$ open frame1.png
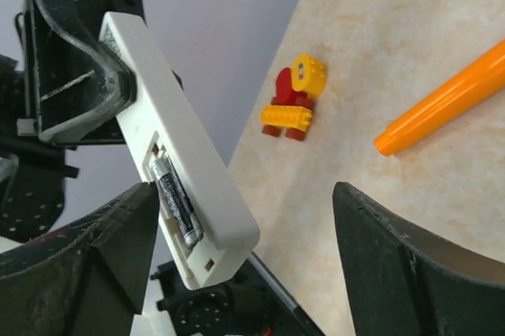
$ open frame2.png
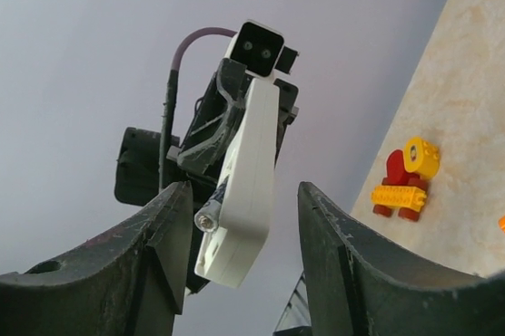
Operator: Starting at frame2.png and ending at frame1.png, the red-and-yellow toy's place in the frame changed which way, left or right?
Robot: Left.
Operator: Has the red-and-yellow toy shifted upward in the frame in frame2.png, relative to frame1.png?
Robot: No.
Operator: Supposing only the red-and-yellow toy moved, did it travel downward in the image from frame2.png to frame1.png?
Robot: No.
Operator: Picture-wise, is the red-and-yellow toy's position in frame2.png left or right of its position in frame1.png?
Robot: Right.
